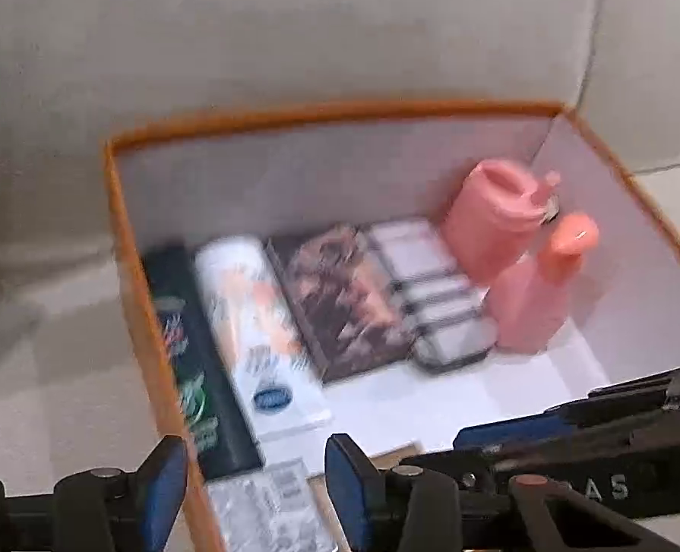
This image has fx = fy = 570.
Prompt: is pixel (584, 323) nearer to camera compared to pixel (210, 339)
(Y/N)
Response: N.

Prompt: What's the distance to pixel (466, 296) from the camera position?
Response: Its depth is about 344 millimeters.

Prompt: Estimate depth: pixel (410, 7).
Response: Looks like 340 millimeters.

